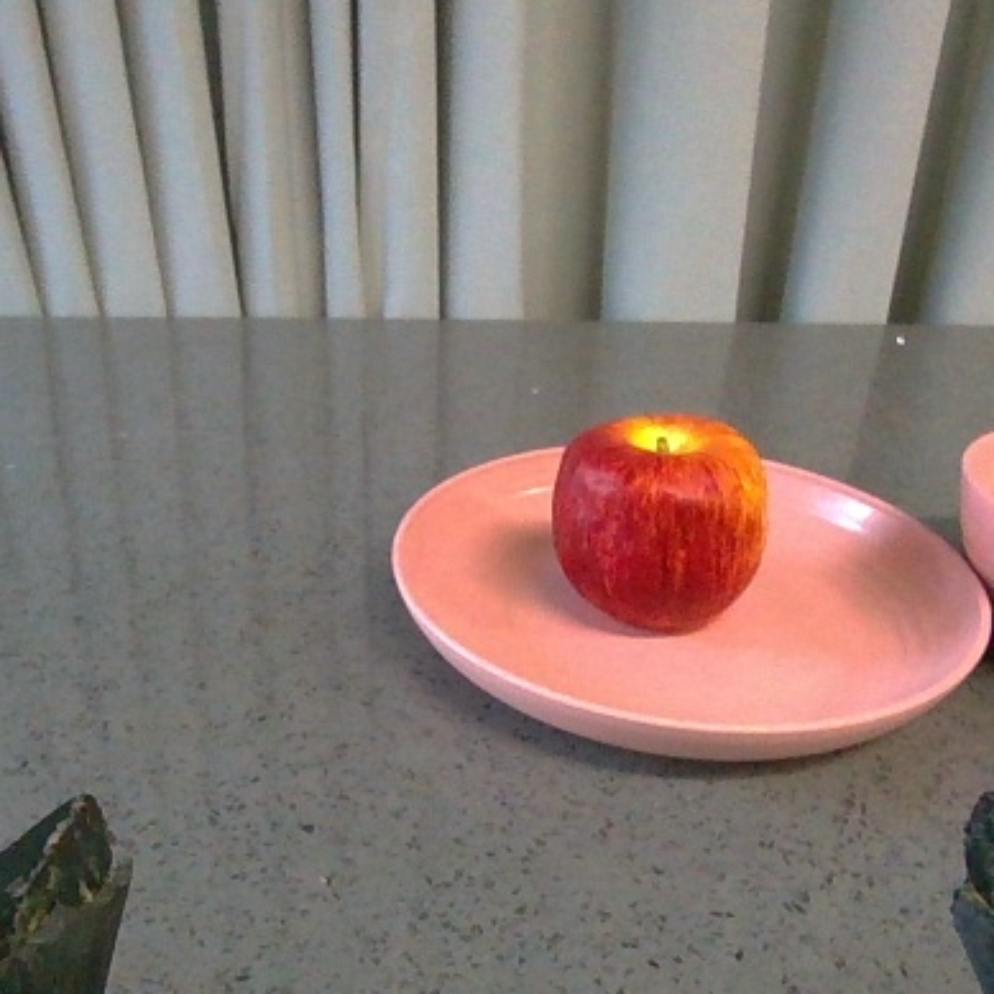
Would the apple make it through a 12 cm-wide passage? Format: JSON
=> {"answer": true}
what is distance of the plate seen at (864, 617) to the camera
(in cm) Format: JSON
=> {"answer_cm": 35.3}
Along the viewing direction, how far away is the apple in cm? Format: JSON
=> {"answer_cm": 30.9}
